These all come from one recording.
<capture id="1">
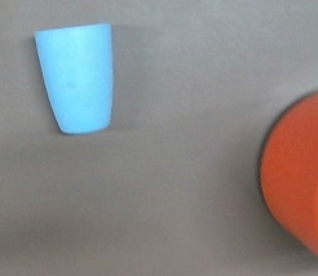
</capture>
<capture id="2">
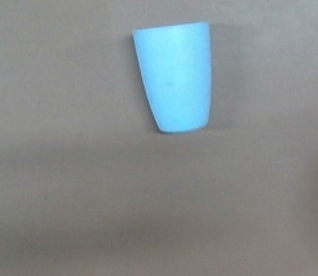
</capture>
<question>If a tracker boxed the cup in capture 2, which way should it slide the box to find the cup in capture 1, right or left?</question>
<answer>left</answer>
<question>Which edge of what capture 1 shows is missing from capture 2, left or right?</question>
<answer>right</answer>
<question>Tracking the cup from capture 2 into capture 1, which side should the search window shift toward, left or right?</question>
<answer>left</answer>
